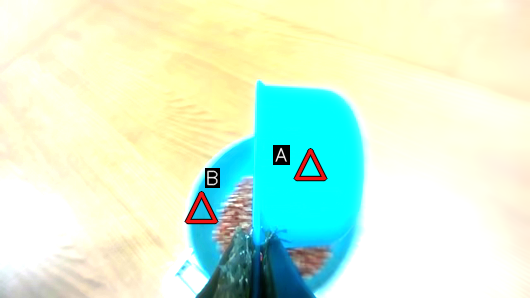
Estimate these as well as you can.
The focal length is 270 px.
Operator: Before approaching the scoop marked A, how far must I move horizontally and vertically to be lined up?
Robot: Right 0.019 m; up 0.021 m
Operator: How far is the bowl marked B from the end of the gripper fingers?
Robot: Roughly 0.204 m
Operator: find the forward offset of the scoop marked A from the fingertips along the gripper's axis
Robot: Roughly 0.022 m
